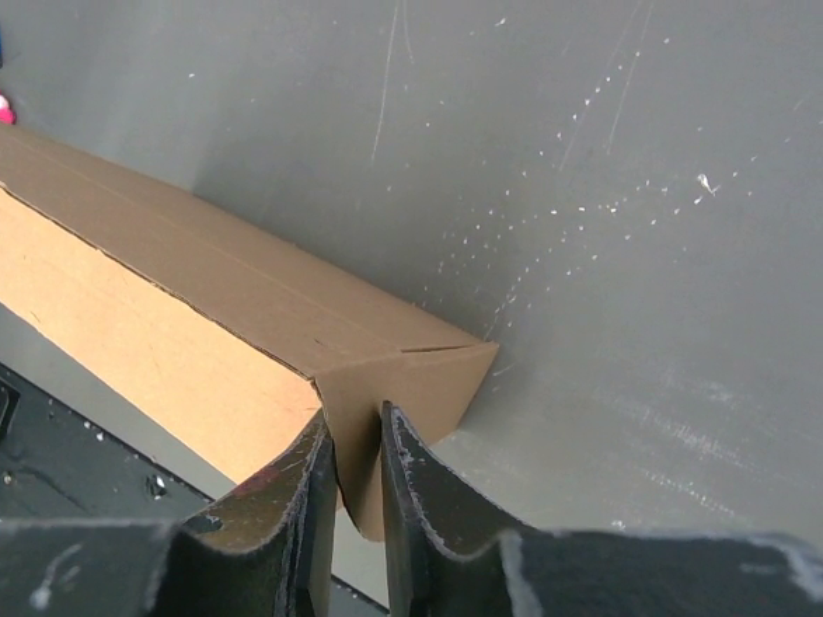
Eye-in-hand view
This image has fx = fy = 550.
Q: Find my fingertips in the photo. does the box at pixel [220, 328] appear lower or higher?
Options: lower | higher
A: higher
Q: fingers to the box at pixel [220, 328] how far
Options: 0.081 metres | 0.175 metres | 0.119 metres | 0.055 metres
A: 0.055 metres
